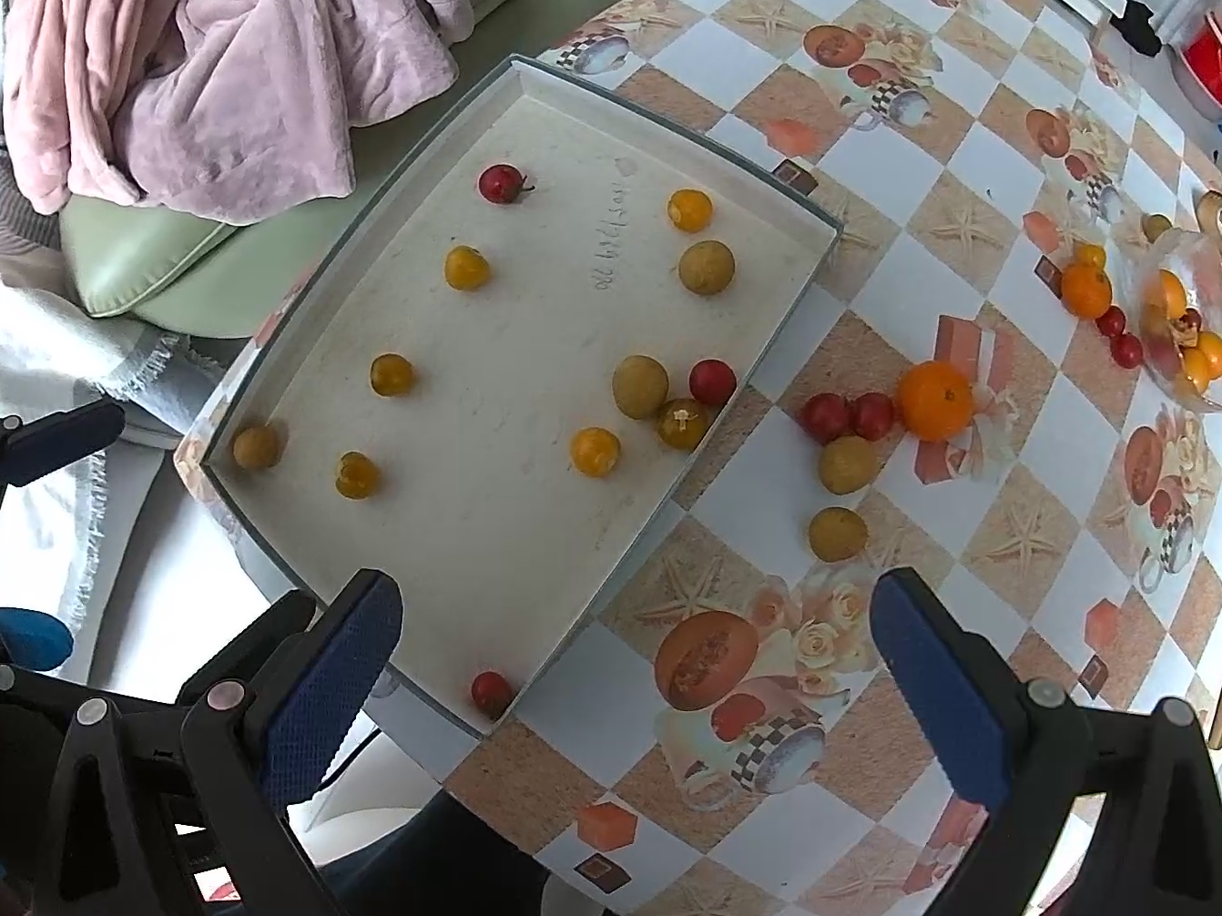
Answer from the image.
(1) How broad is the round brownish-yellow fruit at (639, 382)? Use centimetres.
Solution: 2.5 centimetres
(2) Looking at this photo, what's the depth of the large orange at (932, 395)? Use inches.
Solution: 9.2 inches
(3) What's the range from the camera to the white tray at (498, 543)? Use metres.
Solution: 0.255 metres
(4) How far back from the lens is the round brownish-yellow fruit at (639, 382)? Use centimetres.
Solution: 24.4 centimetres
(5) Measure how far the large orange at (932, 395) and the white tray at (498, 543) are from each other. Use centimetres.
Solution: 21.5 centimetres
